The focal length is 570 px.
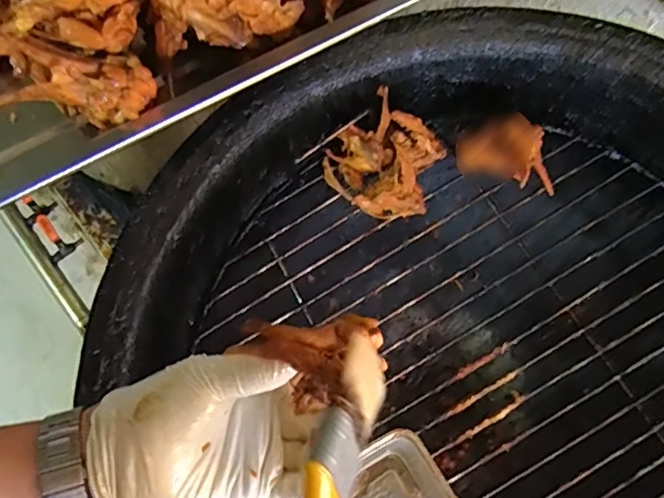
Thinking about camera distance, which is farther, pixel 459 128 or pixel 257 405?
pixel 459 128

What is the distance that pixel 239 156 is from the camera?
1.809 ft

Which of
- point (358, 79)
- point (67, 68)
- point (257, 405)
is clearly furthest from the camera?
point (358, 79)

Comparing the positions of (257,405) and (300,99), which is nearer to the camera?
(257,405)

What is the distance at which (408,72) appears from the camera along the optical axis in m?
0.57

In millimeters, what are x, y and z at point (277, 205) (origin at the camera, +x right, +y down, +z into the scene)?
(-58, -46, 596)

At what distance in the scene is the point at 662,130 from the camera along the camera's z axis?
0.56m

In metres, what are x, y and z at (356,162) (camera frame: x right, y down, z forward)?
(0.024, -0.086, 0.566)

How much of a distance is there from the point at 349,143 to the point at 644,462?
0.41m

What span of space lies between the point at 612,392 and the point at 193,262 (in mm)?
418

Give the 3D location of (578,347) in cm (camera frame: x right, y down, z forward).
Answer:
(23.6, 9.4, 54.2)

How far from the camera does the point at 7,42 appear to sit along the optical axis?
27.8 centimetres

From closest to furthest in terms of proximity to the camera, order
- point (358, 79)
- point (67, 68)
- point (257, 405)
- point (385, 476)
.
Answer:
point (67, 68) → point (257, 405) → point (385, 476) → point (358, 79)

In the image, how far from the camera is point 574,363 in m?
0.54

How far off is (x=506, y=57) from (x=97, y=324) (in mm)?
459

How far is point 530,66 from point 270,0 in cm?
35.3

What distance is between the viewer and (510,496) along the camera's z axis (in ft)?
1.67

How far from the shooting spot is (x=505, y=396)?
1.730 ft

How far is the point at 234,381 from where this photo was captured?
0.30 m

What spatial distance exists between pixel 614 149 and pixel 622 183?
4.7 centimetres

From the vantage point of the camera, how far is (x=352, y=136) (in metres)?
0.57

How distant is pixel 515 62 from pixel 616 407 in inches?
13.61

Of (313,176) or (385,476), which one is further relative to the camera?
(313,176)
